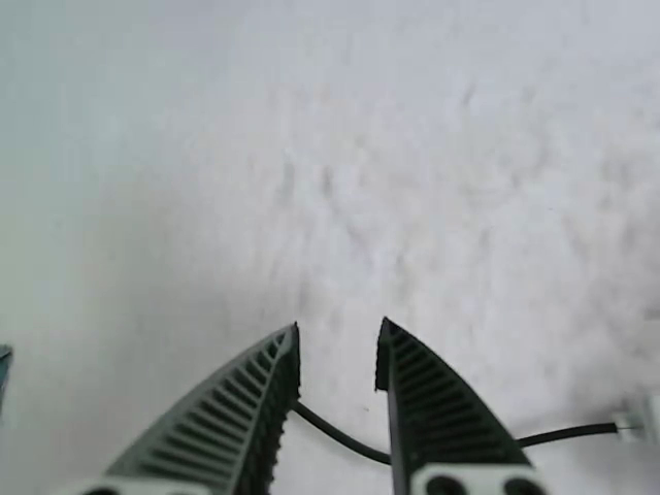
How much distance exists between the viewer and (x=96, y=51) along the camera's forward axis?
223mm

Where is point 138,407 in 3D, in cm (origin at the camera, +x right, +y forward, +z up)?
(-6.9, 17.9, -6.3)

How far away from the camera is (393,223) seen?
0.593 ft

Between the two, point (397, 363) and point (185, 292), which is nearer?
point (397, 363)

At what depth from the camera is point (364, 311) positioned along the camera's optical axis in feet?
0.572

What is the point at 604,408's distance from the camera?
0.512 ft

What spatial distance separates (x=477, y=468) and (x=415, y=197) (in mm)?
117

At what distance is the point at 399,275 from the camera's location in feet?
0.577

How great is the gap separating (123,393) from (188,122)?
0.377 feet

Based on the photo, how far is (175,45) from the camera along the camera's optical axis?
8.51 inches

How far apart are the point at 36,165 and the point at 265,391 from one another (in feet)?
0.579

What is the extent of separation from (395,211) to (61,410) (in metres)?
0.151

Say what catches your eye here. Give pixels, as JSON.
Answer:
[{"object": "thin black cable", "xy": [340, 438]}]

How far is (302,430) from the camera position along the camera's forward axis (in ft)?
0.549

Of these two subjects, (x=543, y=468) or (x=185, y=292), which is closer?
(x=543, y=468)

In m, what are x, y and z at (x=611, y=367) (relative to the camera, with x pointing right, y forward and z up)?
(0.098, 0.159, -0.043)

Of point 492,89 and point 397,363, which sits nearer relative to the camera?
point 397,363

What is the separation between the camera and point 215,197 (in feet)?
0.641
